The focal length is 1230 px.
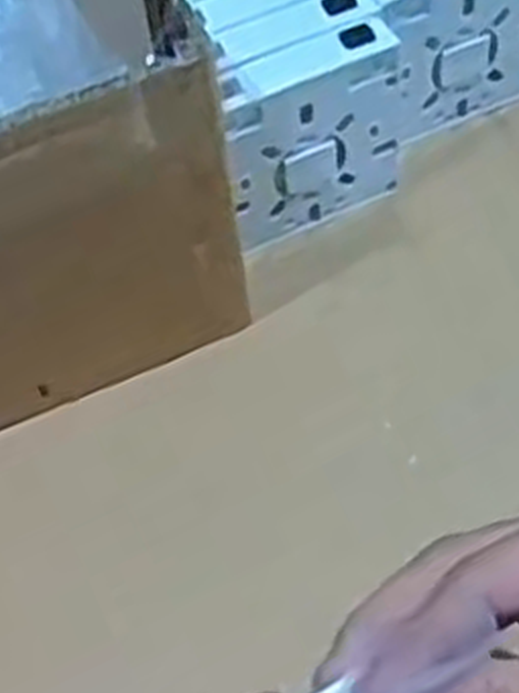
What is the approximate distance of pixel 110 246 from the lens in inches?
17.67

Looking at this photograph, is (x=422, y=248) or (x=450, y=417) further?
(x=422, y=248)

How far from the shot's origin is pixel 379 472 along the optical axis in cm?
47.2

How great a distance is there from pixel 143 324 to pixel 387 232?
4.93 inches

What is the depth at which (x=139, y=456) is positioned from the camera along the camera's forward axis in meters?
0.492

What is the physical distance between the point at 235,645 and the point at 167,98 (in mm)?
199

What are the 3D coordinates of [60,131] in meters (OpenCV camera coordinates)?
(-0.062, -0.068, 0.394)

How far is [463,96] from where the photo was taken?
56.3cm

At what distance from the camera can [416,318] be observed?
1.673ft

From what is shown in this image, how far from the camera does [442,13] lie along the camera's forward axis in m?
0.520

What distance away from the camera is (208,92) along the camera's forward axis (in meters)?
0.401

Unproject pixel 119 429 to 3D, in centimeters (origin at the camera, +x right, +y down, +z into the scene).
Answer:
(-5.6, 3.4, 49.7)

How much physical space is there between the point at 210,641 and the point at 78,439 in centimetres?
9.9

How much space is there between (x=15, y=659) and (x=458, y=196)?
0.272 meters

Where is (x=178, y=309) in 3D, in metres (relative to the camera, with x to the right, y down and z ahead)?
(-0.032, -0.014, 0.487)

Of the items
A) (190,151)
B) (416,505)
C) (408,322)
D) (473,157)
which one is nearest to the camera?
(190,151)

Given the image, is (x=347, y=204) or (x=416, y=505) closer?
(x=416, y=505)

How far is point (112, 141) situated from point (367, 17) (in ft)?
0.456

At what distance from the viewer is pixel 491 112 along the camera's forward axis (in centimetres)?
57.9

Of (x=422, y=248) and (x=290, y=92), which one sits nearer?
(x=290, y=92)

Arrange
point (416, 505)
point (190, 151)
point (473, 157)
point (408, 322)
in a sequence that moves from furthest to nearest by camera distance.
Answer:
point (473, 157)
point (408, 322)
point (416, 505)
point (190, 151)

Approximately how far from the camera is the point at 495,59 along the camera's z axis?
1.830 ft

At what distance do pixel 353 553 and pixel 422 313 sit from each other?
0.362 feet
